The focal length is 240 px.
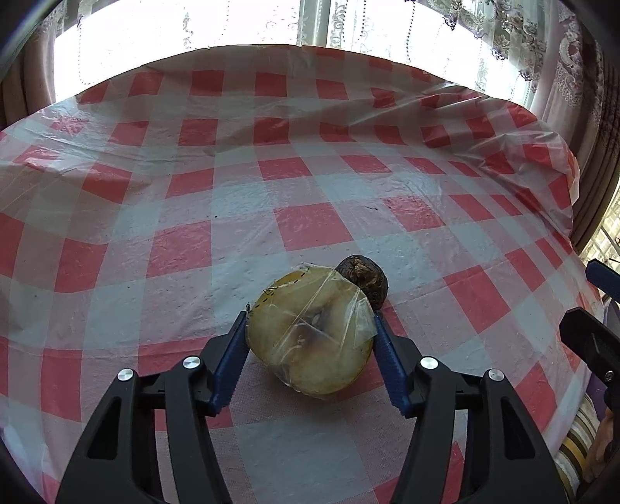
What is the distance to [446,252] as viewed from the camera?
195 mm

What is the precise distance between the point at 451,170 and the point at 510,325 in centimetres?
29.5

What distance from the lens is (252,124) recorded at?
0.318 meters

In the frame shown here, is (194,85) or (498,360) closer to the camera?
(498,360)

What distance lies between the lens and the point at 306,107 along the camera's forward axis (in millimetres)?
349

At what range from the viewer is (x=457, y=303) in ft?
0.515

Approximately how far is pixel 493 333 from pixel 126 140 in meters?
0.468

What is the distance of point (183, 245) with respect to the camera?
17.7cm

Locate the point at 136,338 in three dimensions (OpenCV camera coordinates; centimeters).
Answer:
(-11.5, 5.3, 11.9)

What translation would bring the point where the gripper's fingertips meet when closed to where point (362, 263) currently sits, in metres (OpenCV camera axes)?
(0.032, -0.031, 0.018)

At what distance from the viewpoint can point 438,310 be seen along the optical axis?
6.03 inches

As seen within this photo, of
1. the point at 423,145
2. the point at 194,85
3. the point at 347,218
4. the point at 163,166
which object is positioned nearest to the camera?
the point at 347,218

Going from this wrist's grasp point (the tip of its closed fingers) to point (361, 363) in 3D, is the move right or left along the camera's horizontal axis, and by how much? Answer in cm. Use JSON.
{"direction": "right", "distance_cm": 2.3}

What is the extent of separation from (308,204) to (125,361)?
0.660 feet

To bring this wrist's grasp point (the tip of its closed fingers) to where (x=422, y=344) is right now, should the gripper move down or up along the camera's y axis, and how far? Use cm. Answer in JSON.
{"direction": "down", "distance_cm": 2.1}

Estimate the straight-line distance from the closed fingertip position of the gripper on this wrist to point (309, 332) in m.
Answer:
0.025

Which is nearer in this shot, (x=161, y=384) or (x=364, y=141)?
(x=161, y=384)

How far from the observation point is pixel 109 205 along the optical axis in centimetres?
18.7

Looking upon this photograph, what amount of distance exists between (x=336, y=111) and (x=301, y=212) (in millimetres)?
271

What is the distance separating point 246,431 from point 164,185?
10.57 inches

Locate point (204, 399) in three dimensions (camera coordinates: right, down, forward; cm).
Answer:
(-3.4, 4.5, 6.1)

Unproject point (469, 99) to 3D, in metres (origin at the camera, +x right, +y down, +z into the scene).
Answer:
(0.348, -0.349, 0.351)

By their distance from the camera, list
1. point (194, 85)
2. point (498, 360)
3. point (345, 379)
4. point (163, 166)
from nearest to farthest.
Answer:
point (345, 379)
point (498, 360)
point (163, 166)
point (194, 85)

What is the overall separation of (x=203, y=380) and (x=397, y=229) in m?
0.196

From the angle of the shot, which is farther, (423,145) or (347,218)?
(423,145)

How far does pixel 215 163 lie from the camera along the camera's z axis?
10.96 inches

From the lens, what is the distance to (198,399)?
0.060 meters
